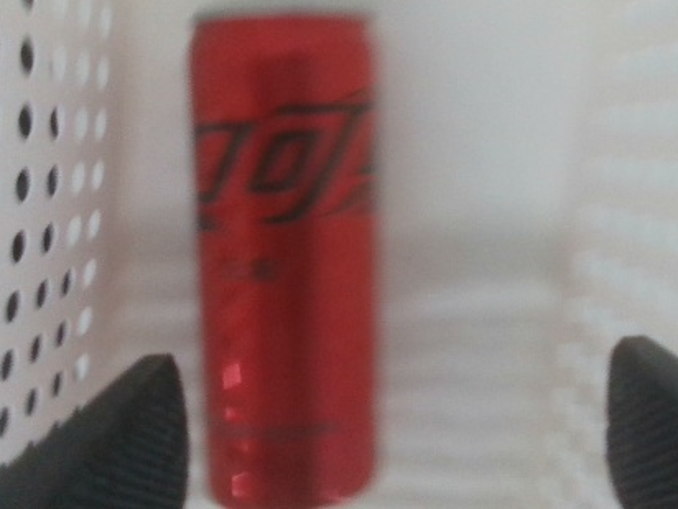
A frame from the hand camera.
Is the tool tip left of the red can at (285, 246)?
No.

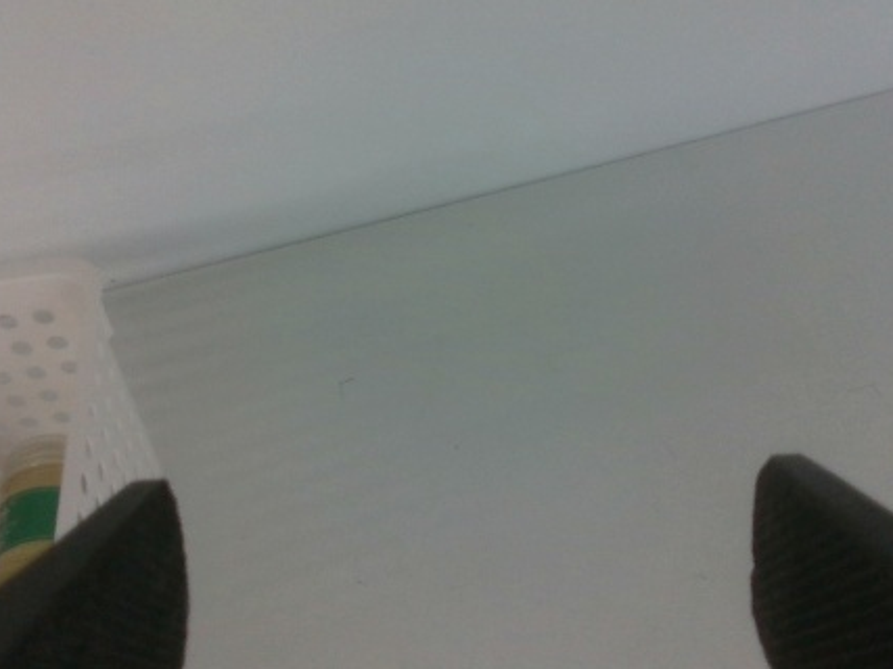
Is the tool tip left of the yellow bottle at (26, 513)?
No.

